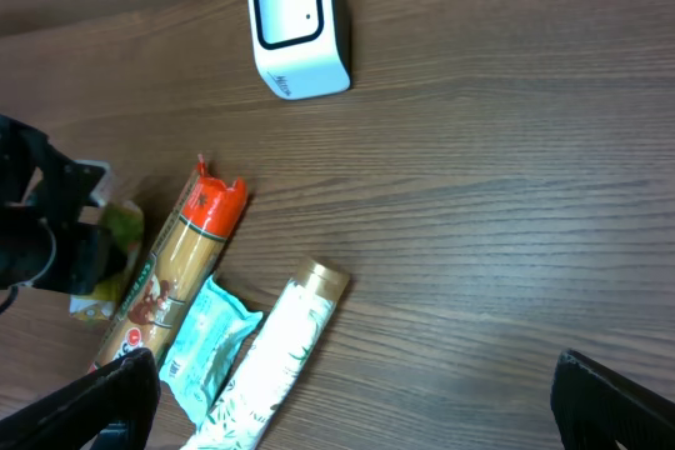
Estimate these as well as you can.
Query: Suppose each object is pasted where the other one was. Is the scanner @ column 299, row 44 now to the left or right of the pasta packet @ column 176, row 269?
Result: left
Query: Suppose something hits the scanner @ column 299, row 44 on the side opposite the pasta packet @ column 176, row 269. Does the scanner @ column 299, row 44 move right or left in the image?
Result: left
Query: If a horizontal line swept down the image from its top edge, which would it touch first, the pasta packet @ column 176, row 269 or the scanner @ column 299, row 44?
Result: the scanner
